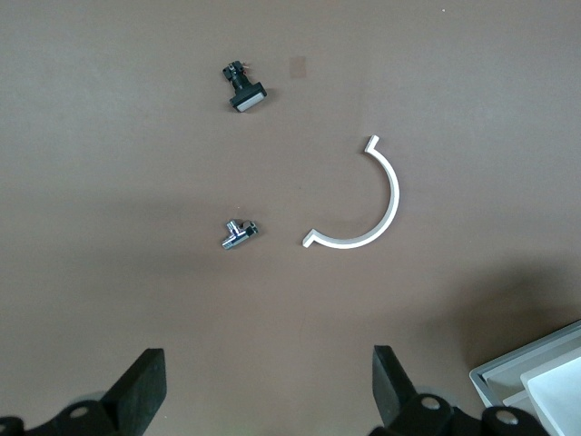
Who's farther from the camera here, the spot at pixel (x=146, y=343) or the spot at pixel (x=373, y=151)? The spot at pixel (x=146, y=343) sits farther back.
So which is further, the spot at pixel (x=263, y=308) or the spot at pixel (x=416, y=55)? Probably the spot at pixel (x=263, y=308).
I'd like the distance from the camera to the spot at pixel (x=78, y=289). Roughly 22.8 inches from the viewpoint.
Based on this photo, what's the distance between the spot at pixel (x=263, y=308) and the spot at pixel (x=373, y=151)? Best guess: 12.0 inches.
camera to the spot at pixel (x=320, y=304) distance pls Somewhere near 22.7 inches.
